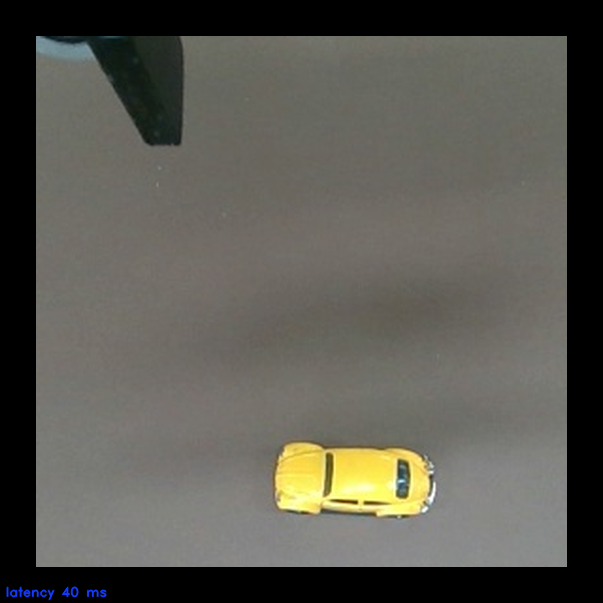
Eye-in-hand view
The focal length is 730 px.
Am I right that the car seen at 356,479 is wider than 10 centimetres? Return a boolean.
false

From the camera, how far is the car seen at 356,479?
48.6 centimetres

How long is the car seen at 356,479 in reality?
11.0 centimetres

